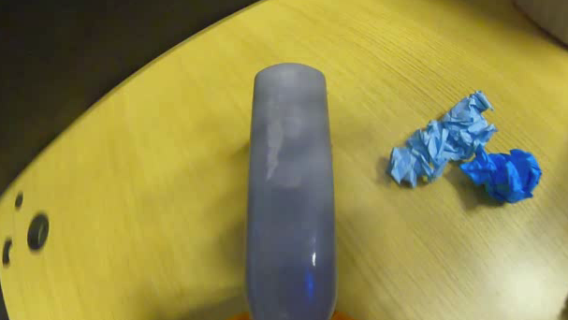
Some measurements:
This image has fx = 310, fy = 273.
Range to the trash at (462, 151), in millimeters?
About 175mm.
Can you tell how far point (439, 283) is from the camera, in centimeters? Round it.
The depth is 14cm.
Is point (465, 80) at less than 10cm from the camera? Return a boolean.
False
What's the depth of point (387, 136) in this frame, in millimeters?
I'd say 203mm.
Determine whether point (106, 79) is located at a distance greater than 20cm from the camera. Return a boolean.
True
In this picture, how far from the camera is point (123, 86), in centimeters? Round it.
34cm.
